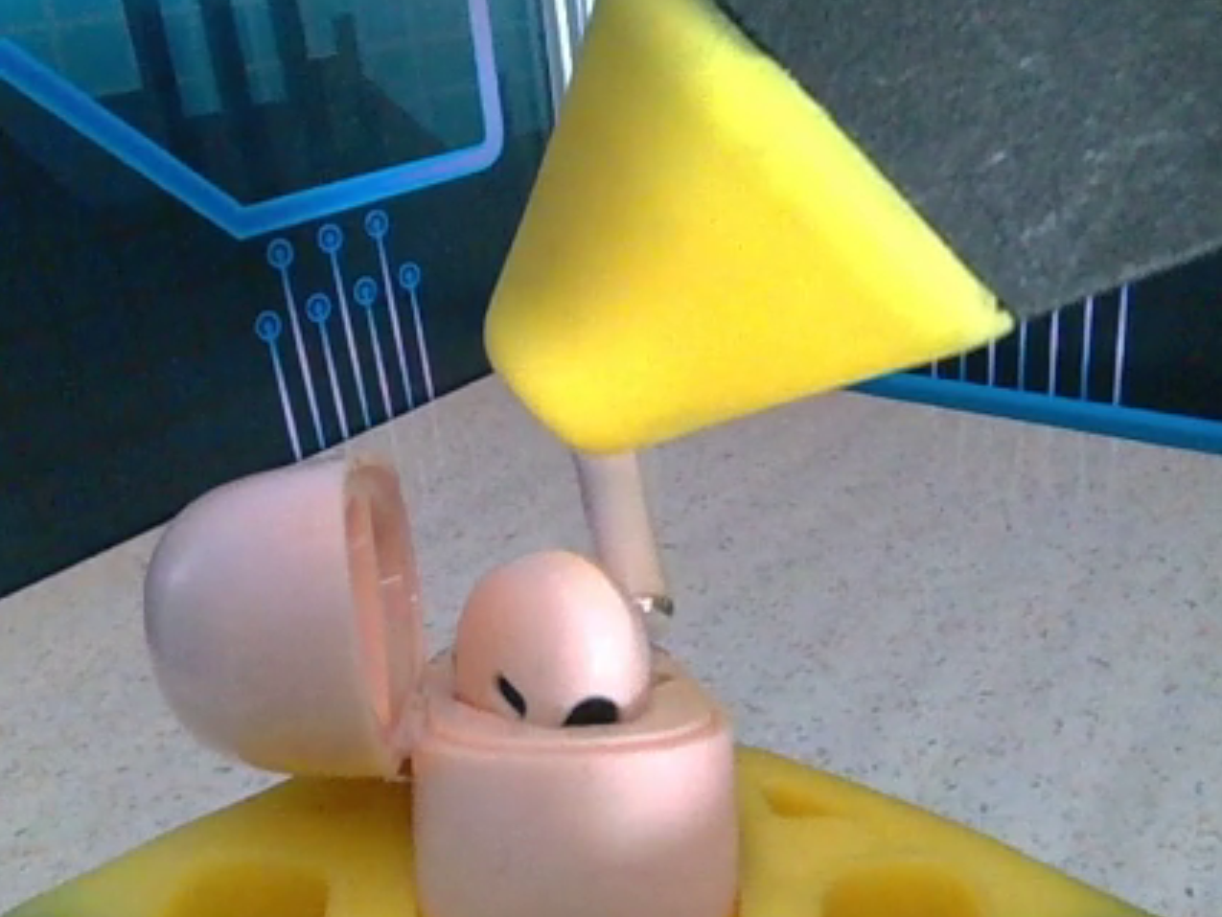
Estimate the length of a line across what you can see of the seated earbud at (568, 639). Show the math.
Physical size ≈ 1.2 cm
Edge pixels: (458, 639), (645, 639)
Size in pixels = 645 - 458 = 187 px
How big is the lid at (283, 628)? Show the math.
Physical size ≈ 1.8 cm
Edge pixels: (270, 472), (296, 770)
Size in pixels = √((296 - 270)² + (770 - 472)²) = 299 px
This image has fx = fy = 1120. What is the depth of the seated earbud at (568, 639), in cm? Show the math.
Distance from the camera = focal length · physical size / size in pixels = 1120 · 1.2 / 187 = 7.2 cm
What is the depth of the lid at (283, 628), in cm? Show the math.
Distance from the camera = focal length · physical size / size in pixels = 1120 · 1.8 / 299 = 6.7 cm
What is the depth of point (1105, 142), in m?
0.07
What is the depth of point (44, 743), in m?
0.44
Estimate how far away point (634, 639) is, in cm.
6.9
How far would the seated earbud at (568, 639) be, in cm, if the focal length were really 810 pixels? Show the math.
Distance from the camera = focal length · physical size / size in pixels = 810 · 1.2 / 187 = 5.2 cm
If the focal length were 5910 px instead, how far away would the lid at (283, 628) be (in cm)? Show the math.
Distance from the camera = focal length · physical size / size in pixels = 5910 · 1.8 / 299 = 35.6 cm
